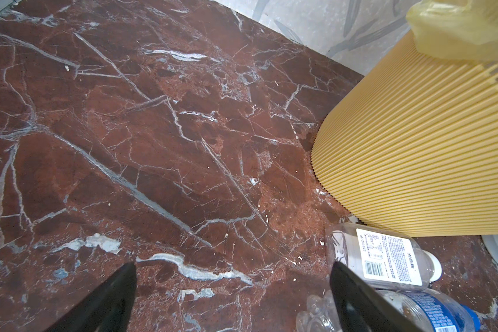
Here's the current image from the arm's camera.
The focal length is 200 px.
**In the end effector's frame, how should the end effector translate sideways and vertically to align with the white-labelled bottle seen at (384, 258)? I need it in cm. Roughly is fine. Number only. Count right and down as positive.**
(+19, +12)

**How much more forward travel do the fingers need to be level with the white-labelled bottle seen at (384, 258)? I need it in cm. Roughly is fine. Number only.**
11

